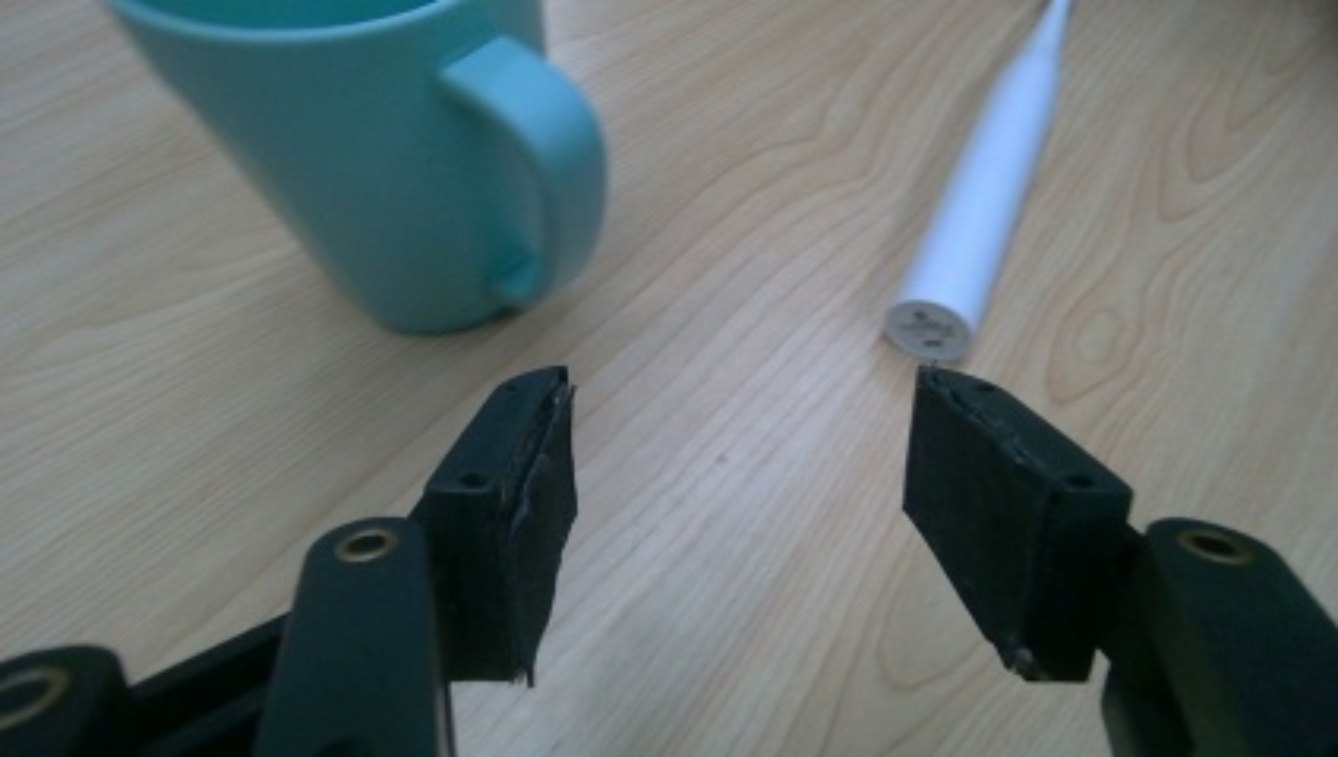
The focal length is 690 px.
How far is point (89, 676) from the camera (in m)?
0.053
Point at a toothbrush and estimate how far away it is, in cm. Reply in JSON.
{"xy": [935, 313], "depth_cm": 19.2}
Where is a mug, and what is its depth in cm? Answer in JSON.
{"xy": [392, 111], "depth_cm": 13.1}
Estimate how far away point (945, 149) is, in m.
0.256
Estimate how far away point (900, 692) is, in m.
0.159
